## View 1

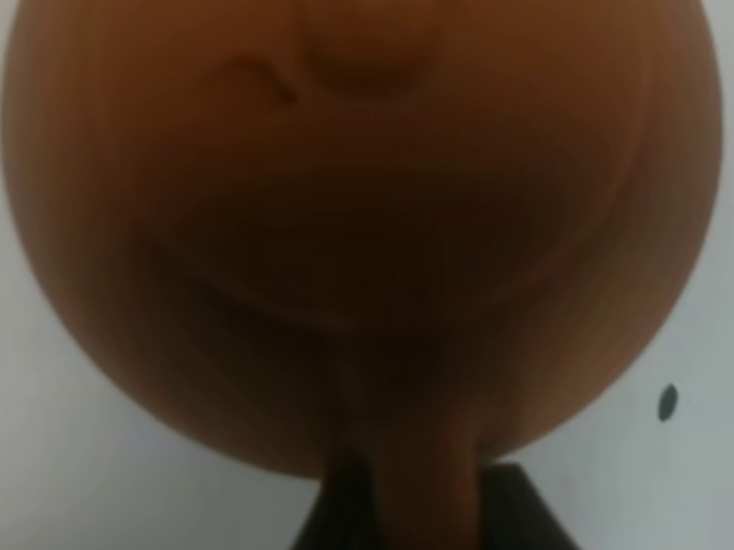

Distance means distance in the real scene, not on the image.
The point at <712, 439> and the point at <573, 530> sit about 5.9 cm from each other.
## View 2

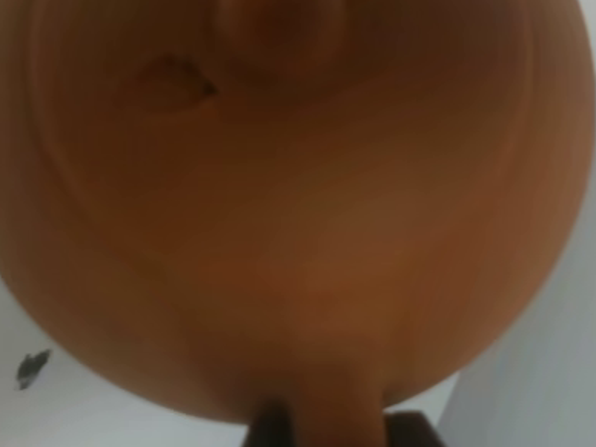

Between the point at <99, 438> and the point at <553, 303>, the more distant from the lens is the point at <553, 303>.
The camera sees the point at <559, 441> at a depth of 46.8 cm.
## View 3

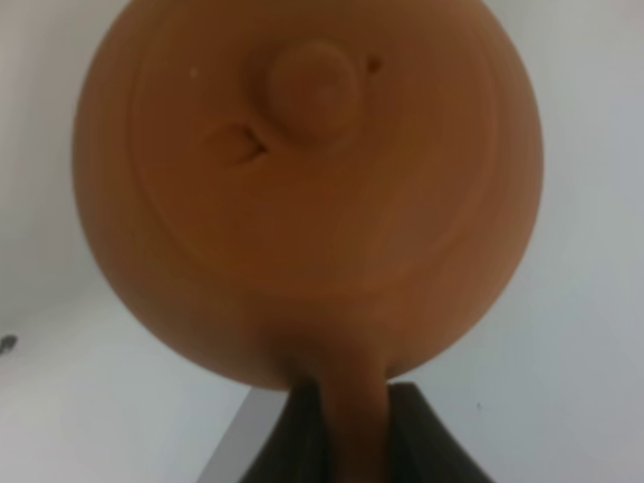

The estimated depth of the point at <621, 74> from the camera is 37.0 cm.
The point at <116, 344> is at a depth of 26.5 cm.
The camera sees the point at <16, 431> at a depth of 24.4 cm.
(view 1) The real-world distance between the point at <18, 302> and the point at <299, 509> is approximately 7.7 cm.
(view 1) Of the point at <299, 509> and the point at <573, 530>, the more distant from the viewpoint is the point at <573, 530>.
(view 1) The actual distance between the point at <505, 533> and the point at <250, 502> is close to 13.0 cm.
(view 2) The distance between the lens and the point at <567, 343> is 46.6 cm.
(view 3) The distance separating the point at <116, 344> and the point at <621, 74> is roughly 29.3 cm.
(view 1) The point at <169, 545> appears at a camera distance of 21.2 cm.
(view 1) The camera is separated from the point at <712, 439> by 31.1 cm.
